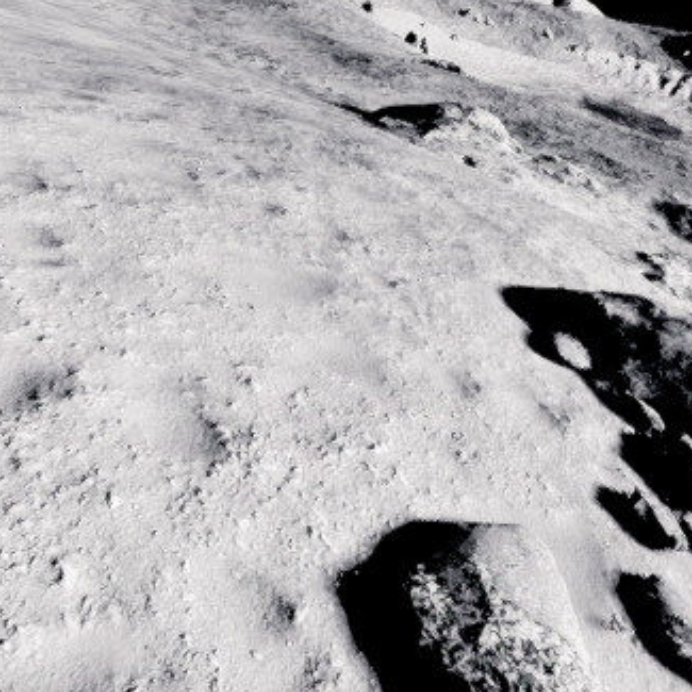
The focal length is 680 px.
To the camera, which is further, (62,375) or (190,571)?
(62,375)

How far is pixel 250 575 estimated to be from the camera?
375cm

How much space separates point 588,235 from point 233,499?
2148 cm

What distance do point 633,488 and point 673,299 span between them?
48.7ft

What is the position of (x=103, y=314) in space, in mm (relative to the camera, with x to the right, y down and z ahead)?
(-1902, -238, 5440)

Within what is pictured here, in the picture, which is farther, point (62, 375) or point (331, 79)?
point (331, 79)

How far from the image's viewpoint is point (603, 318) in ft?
32.7

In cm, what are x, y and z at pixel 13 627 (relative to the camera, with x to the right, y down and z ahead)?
(-146, 124, 297)

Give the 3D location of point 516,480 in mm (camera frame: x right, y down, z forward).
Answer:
(1499, 1185, 5875)

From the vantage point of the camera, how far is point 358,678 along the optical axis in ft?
11.4

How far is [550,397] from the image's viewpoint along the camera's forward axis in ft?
25.7

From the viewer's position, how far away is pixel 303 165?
43.4 ft

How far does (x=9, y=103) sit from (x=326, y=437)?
7.20 m

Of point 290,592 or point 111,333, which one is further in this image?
point 111,333

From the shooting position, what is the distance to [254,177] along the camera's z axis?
10.7 metres

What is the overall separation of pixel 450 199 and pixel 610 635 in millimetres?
13339

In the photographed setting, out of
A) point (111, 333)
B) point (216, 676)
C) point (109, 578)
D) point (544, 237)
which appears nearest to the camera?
point (216, 676)

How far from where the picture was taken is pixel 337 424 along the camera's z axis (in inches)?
213

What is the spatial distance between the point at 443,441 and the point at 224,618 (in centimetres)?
292

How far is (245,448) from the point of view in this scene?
4.68m

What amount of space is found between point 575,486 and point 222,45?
54477 millimetres

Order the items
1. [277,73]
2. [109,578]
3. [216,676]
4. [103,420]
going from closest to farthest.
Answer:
[216,676], [109,578], [103,420], [277,73]

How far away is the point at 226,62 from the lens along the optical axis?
137 ft
